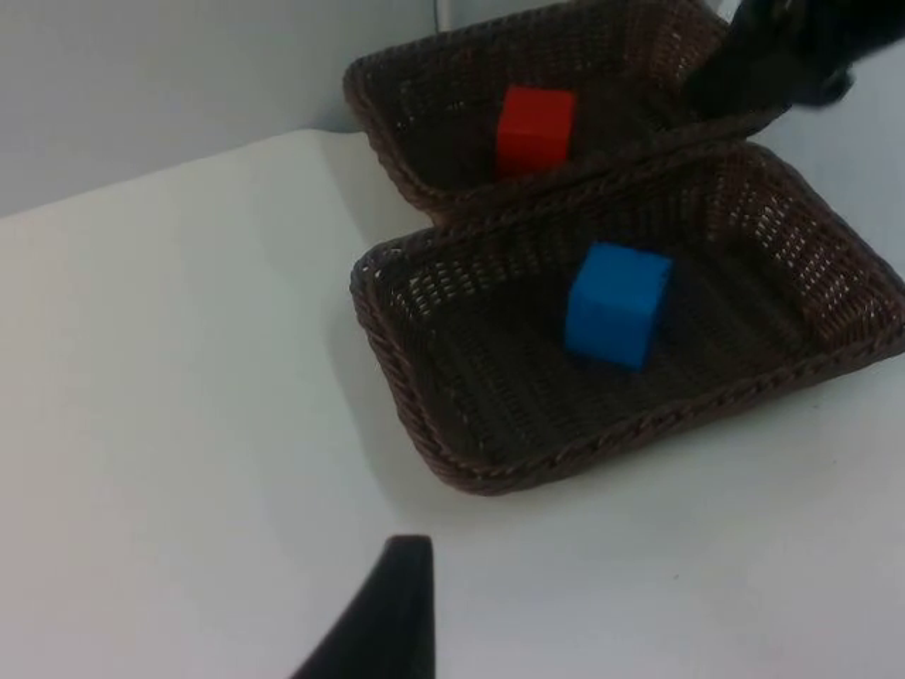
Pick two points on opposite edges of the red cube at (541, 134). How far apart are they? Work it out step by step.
Real size: about 4.9 cm
Endpoints: (498, 131), (569, 137)
Size in the image = sqrt((569 - 498)^2 + (137 - 131)^2) = 71 px
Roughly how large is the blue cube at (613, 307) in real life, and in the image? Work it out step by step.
Real size: about 6.8 cm
Endpoints: (599, 358), (630, 249)
Size in the image = sqrt((630 - 599)^2 + (358 - 249)^2) = 113 px
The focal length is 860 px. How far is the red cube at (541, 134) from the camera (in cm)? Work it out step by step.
Depth = focal length * real size / size in the image = 860 * 4.9 / 71 = 59.4 cm
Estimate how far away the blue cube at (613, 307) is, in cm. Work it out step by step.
Depth = focal length * real size / size in the image = 860 * 6.8 / 113 = 51.8 cm
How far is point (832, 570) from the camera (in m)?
0.456
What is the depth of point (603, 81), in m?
0.719
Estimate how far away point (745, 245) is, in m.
0.585
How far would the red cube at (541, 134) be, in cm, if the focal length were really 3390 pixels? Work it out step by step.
Depth = focal length * real size / size in the image = 3390 * 4.9 / 71 = 234.0 cm
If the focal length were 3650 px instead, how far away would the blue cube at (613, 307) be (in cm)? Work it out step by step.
Depth = focal length * real size / size in the image = 3650 * 6.8 / 113 = 219.6 cm
